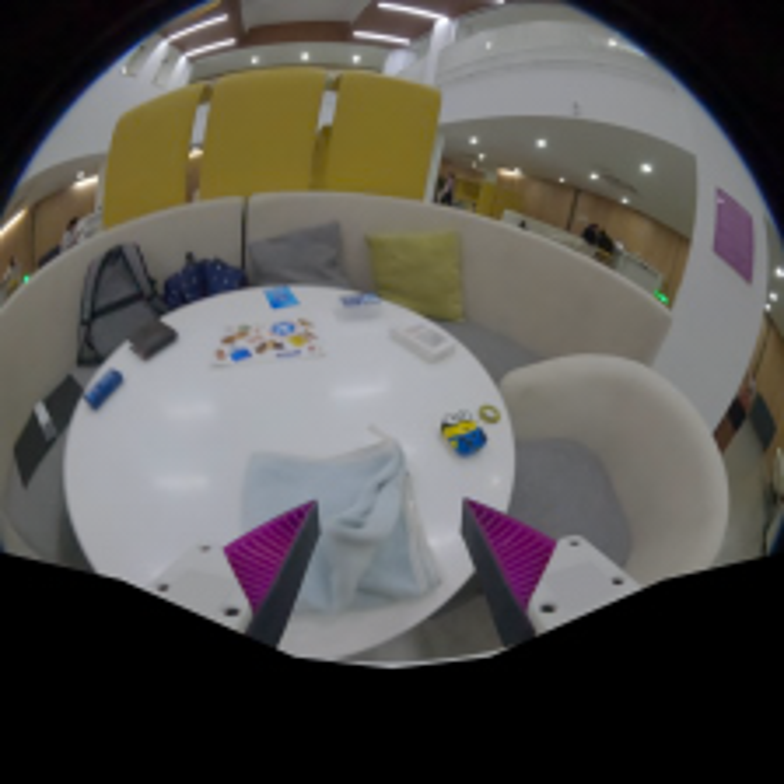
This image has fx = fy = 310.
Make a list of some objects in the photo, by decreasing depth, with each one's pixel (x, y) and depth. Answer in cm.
yellow-green pillow: [418, 271]; 123.6 cm
gray pillow: [309, 253]; 115.9 cm
blue packet: [278, 299]; 70.1 cm
white box: [355, 306]; 64.8 cm
white box: [425, 341]; 59.5 cm
sticker sheet: [292, 337]; 57.5 cm
yellow tape roll: [488, 414]; 48.6 cm
black wallet: [152, 337]; 48.1 cm
yellow and blue toy: [463, 435]; 40.7 cm
light blue cloth: [400, 561]; 27.2 cm

